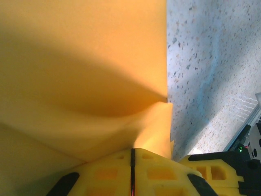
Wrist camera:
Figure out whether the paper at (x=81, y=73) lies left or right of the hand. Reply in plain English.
The answer is left.

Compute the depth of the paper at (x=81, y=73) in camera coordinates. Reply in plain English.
Its depth is about 2.2 inches.

